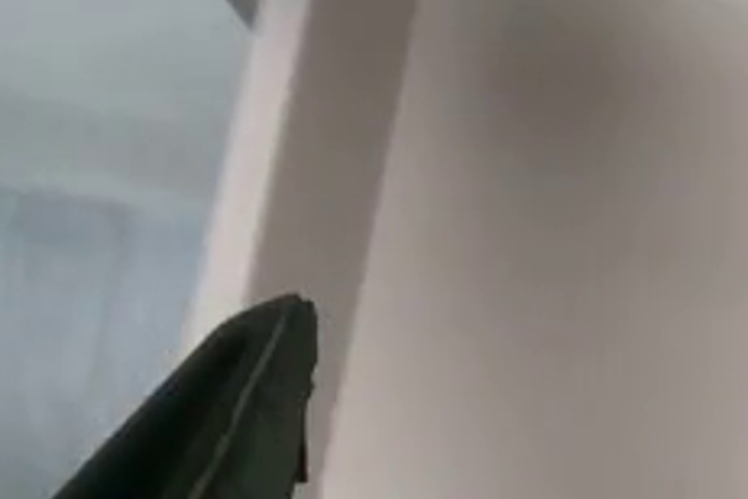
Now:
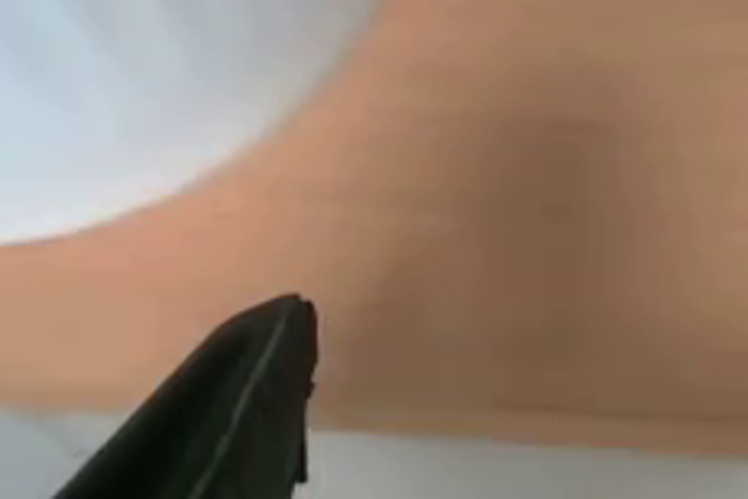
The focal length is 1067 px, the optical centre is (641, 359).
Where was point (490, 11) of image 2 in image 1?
out of view
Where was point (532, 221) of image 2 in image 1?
out of view
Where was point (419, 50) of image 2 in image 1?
out of view
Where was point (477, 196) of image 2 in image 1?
out of view
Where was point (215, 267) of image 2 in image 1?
out of view
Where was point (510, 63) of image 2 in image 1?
out of view
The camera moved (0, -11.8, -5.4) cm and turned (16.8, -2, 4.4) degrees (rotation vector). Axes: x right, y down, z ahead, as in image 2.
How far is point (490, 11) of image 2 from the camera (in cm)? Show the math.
Same point in image 1: out of view, so can't triangulate
Depth ≈ 25.8 cm
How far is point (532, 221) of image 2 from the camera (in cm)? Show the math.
Same point in image 1: out of view, so can't triangulate
Depth ≈ 23.5 cm
